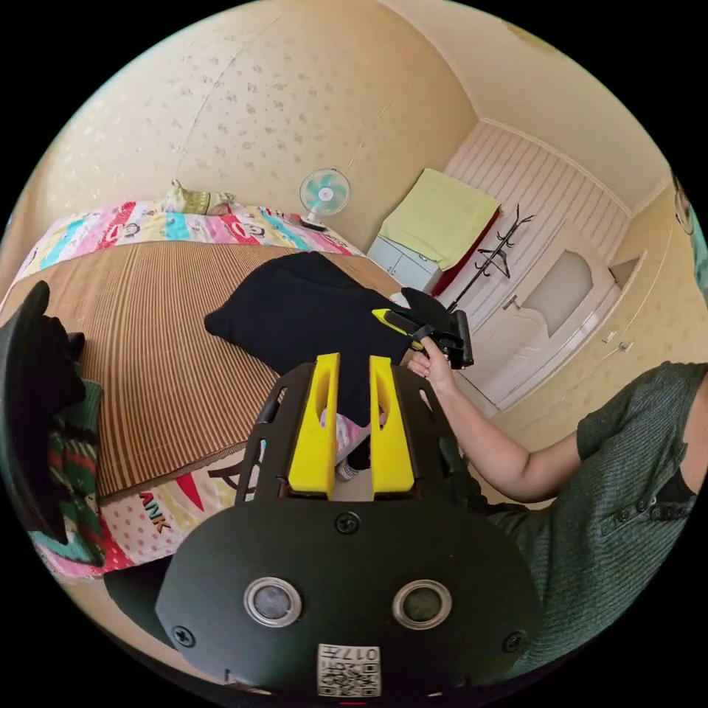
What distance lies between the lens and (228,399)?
392mm

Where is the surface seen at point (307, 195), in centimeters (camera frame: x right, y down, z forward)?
(-41.9, -146.3, 145.4)

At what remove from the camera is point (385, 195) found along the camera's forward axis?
2199 millimetres

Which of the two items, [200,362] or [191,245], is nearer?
[200,362]

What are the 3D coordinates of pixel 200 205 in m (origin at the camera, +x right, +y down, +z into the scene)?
(-1.075, -1.082, 0.942)

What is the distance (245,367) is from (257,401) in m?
0.098

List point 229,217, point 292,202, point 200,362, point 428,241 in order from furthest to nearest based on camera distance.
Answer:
point 428,241 > point 292,202 > point 229,217 > point 200,362

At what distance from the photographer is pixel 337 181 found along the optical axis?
4.569ft

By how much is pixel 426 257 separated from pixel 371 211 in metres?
0.963

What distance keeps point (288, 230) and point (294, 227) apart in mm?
161

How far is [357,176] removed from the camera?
1.797 m

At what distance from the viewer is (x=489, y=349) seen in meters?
2.483

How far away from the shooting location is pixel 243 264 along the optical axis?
78.2 centimetres

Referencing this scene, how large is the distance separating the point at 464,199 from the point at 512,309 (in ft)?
4.980

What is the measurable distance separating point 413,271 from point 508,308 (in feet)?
4.357

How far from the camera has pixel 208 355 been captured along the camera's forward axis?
433mm

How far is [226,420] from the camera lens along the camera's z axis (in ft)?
1.180

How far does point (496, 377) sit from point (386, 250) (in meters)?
2.311

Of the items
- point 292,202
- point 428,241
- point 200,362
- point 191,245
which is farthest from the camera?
point 428,241

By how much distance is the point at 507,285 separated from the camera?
2.114m

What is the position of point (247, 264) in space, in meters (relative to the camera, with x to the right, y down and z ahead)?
(-0.480, -0.434, 0.795)

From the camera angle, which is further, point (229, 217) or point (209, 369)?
point (229, 217)
